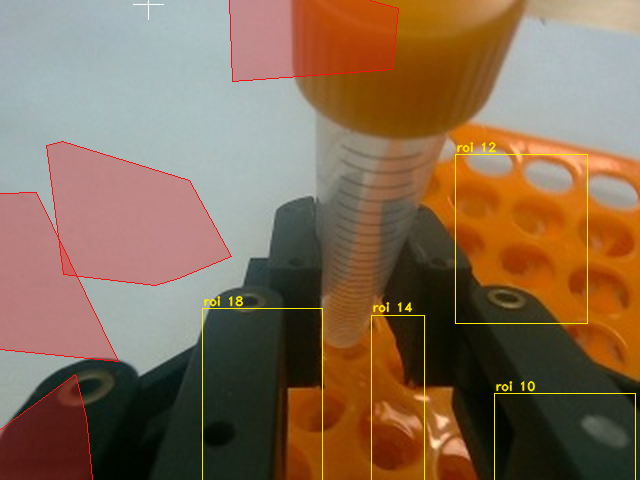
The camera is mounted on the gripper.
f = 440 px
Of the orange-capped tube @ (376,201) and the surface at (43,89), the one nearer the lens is the orange-capped tube @ (376,201).
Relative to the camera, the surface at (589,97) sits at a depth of 26.5 cm.
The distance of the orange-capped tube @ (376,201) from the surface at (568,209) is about 12.3 cm.
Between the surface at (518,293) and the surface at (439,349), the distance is 1.7 cm.
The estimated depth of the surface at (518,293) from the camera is 7.7 cm.
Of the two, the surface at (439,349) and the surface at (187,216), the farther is the surface at (187,216).
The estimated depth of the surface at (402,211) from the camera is 7.2 cm.
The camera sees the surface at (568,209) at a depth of 15.9 cm.
